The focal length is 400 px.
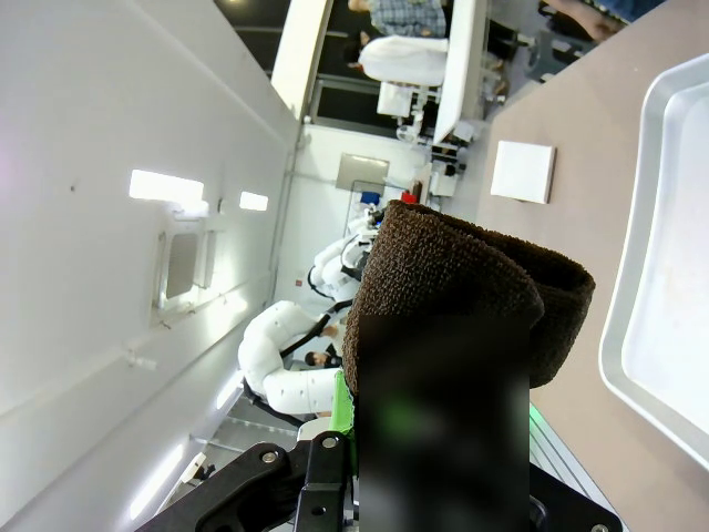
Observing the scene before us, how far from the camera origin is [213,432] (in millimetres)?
3952

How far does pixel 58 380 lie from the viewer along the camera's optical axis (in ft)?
5.538

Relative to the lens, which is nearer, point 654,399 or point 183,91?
point 654,399

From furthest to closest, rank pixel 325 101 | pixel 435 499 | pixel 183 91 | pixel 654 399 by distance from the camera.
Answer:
pixel 325 101 > pixel 183 91 > pixel 654 399 > pixel 435 499

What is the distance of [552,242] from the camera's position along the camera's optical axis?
63.6 cm

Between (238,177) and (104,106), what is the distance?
7.138ft

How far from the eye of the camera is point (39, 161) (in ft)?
4.605

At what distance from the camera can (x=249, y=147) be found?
4084 millimetres

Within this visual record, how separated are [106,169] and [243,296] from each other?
2828mm

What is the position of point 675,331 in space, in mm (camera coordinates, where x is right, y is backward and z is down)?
(314, -305, 58)

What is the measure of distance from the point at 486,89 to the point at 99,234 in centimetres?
363.5

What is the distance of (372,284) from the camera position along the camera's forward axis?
4.89 inches

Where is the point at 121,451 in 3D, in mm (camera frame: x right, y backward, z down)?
(-1617, -2299, 1241)

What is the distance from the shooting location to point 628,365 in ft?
1.208

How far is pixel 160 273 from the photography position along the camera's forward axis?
8.909 ft

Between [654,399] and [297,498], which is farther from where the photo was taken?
[654,399]

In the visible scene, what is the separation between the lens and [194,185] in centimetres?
303.3

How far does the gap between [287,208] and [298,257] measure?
29.01 inches

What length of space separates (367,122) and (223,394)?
4.235m

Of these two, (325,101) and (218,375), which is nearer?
(218,375)

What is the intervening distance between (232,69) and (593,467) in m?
3.746

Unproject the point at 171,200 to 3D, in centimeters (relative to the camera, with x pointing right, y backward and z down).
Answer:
(-132.8, -271.3, -52.6)

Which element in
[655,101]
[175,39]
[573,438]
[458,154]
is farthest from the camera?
[458,154]
